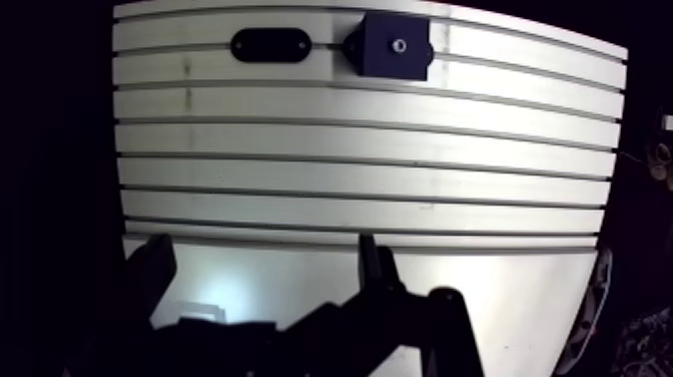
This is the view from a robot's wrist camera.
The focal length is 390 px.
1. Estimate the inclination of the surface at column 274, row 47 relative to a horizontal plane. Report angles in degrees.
3 degrees
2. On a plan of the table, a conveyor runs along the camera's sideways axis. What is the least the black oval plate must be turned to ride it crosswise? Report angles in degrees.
83 degrees
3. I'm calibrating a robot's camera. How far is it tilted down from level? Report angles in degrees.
75 degrees
